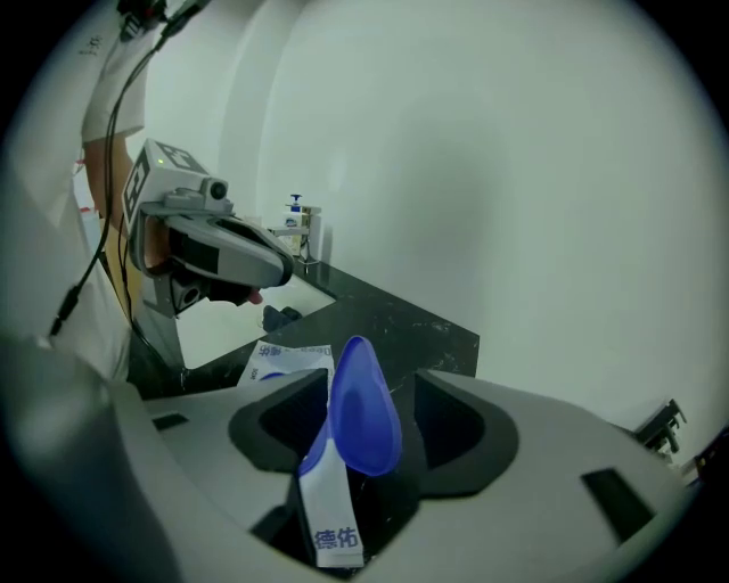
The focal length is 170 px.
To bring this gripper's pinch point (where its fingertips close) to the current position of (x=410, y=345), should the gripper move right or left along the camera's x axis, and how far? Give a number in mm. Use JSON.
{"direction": "right", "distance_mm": 80}

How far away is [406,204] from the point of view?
1.233 feet

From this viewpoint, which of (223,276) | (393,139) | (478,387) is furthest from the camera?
(393,139)

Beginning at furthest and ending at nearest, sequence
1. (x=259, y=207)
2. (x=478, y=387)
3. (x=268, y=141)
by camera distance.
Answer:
(x=259, y=207), (x=268, y=141), (x=478, y=387)

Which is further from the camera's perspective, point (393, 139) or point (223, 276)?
point (393, 139)

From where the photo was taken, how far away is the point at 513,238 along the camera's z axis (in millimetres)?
272

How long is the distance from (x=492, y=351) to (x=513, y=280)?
0.177m

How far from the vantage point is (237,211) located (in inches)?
28.21

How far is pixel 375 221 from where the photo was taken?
43.2cm

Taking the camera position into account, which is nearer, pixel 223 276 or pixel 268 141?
pixel 223 276

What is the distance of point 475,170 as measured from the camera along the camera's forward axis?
272mm

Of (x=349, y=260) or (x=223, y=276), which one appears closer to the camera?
(x=223, y=276)

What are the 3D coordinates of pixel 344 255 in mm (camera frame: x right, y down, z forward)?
(-66, -101, 520)

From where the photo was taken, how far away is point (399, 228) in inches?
15.83

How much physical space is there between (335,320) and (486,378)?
0.418 metres

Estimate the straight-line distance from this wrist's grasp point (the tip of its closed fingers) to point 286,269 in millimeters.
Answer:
85

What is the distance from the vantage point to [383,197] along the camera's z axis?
401 millimetres

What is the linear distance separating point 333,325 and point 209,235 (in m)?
0.229

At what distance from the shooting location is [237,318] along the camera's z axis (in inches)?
17.69

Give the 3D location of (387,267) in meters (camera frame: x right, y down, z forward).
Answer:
(0.058, -0.057, 0.448)

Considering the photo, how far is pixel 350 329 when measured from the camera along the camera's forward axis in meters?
0.285

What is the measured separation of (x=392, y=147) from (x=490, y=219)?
28.2 centimetres

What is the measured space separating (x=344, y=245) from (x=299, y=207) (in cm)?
19.4

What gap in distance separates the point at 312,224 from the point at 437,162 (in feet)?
1.185

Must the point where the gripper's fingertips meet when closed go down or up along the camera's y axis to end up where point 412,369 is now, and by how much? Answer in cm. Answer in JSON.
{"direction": "down", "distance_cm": 6.1}

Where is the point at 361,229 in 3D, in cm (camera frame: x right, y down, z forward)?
(-1.2, -16.4, 46.2)

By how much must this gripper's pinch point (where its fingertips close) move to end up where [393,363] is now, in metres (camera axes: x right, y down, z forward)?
(0.046, 0.054, 0.123)
